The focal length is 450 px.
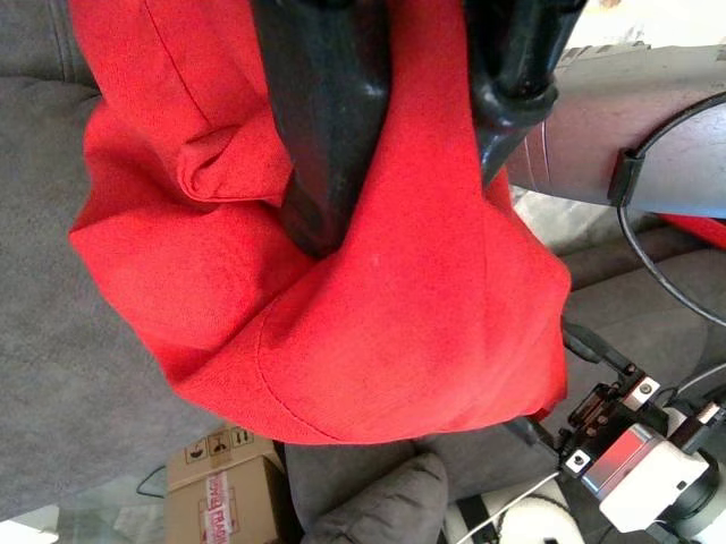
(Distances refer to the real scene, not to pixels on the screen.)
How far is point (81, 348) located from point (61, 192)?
8.3cm

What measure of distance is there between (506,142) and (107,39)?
10.1cm

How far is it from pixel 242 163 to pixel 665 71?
254 millimetres

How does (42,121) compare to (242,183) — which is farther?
(42,121)

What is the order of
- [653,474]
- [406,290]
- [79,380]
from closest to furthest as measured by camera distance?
[406,290]
[653,474]
[79,380]

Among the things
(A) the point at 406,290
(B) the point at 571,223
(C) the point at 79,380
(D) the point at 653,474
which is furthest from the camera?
(B) the point at 571,223

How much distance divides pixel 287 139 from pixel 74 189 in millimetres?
214

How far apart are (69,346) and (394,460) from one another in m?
0.691

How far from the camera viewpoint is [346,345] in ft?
0.231

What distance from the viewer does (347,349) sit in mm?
71

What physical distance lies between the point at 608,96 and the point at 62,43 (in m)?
0.319

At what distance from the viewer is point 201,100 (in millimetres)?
103

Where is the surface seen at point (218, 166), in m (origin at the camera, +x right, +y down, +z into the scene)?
(-0.032, -0.022, 0.097)

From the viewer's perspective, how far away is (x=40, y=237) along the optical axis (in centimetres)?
22.2

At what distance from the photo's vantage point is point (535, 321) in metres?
0.095

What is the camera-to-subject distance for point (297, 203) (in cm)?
8.4

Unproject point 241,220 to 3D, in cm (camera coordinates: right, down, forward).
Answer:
(-2.7, -1.1, 9.6)

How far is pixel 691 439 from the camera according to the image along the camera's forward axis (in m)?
0.216

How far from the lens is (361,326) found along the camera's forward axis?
2.69 inches

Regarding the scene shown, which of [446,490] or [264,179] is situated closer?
[264,179]

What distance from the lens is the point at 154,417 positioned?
28.2cm

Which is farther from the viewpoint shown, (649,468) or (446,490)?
(446,490)

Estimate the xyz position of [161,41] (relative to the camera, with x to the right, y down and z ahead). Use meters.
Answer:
(-0.047, -0.052, 0.101)
